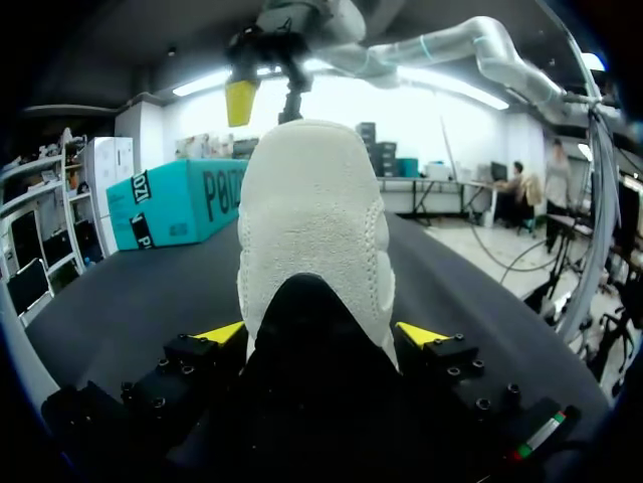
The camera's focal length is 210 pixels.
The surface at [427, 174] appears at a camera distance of 2.79 m.
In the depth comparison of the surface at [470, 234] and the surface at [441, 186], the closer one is the surface at [470, 234].
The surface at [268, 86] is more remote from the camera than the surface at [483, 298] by 2.34 m.
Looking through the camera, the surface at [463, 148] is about 2.82 m away.
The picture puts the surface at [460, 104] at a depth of 2.55 m.
